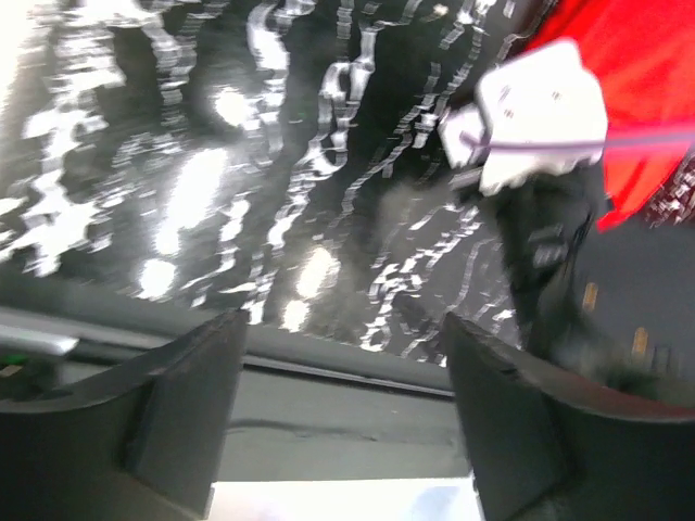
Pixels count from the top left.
**Question:** How do pixel column 447, row 283 and pixel column 125, row 358 compare, which is closer to the camera?
**Answer:** Pixel column 125, row 358.

**Question:** How far into the scene is pixel column 9, row 319, counting from the camera, in m? Round it.
**Answer:** Approximately 0.25 m.

**Question:** How far away does pixel column 30, row 154 sit from the point where this was shot, in m? Round it.
**Answer:** Approximately 0.22 m.

**Question:** Which is closest to the camera between pixel column 388, row 239 and pixel column 105, row 199?
**Answer:** Pixel column 105, row 199.

